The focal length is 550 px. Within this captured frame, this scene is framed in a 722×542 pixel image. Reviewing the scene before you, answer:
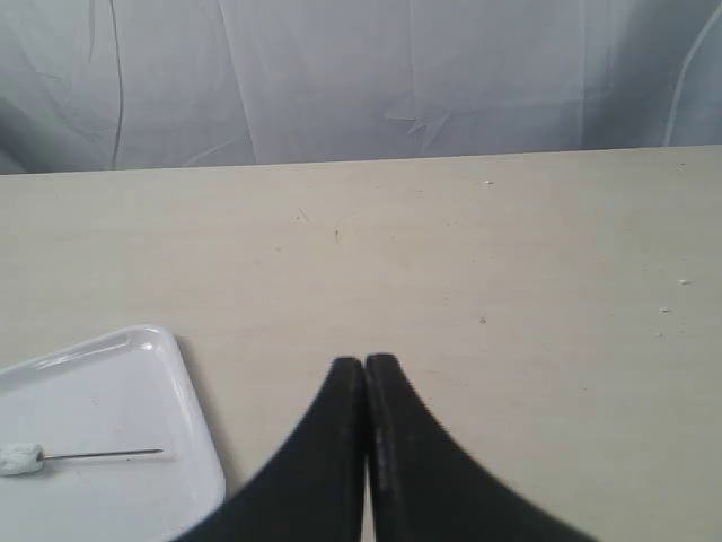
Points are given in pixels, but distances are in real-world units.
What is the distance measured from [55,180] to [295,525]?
29.81 inches

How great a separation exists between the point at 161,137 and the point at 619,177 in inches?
26.30

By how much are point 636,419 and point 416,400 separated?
0.936 feet

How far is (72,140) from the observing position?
91.7cm

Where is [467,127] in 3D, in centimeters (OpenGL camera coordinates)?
(15.5, 17.2, -79.8)

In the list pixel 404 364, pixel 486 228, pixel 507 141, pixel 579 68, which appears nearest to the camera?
pixel 404 364

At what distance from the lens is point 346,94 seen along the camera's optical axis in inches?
31.42

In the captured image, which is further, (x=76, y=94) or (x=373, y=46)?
(x=76, y=94)

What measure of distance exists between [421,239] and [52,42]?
0.658 m

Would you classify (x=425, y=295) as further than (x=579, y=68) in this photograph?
No

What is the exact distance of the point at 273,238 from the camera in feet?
1.766

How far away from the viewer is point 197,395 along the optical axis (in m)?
0.370

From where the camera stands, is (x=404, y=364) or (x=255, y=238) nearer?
(x=404, y=364)

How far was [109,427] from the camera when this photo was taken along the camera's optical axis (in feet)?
1.142

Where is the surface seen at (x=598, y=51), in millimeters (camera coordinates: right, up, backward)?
(305, 250, -715)

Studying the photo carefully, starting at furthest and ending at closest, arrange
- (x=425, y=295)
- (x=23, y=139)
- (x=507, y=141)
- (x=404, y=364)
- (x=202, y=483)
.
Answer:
(x=23, y=139)
(x=507, y=141)
(x=425, y=295)
(x=404, y=364)
(x=202, y=483)

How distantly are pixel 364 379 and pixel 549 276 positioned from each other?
380 millimetres

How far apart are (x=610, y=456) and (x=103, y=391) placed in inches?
12.48

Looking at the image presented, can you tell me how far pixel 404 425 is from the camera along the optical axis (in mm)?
87

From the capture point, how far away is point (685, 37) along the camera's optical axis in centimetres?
69.0

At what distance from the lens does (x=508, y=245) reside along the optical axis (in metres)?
0.495

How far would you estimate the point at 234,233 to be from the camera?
0.555 metres

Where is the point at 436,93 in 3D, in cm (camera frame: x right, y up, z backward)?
(10.7, 21.5, -77.8)
